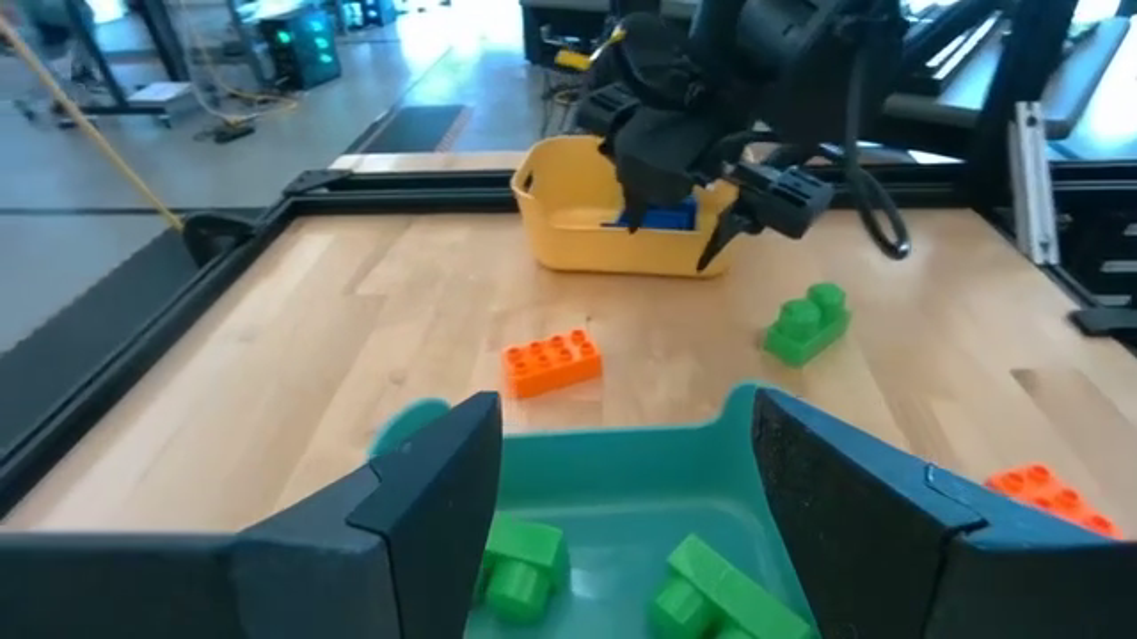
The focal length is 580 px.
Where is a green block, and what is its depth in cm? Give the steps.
Location: (811, 325)
Opposite edges: (769, 352), (845, 296)
Apparent span = √((845 − 769)² + (352 − 296)²) = 94 px
Real span ≈ 6.6 cm
Depth = focal length × real span ÷ apparent span = 580 × 6.6 ÷ 94 = 40.7 cm
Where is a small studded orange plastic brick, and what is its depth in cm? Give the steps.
Location: (546, 364)
Opposite edges: (505, 375), (599, 351)
Apparent span = √((599 − 505)² + (375 − 351)²) = 97 px
Real span ≈ 6.7 cm
Depth = focal length × real span ÷ apparent span = 580 × 6.7 ÷ 97 = 40.1 cm
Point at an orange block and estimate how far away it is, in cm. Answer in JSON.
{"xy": [1027, 485], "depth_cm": 29.6}
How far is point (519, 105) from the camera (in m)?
3.590
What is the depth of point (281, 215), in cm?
60.7
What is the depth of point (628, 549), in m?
0.298
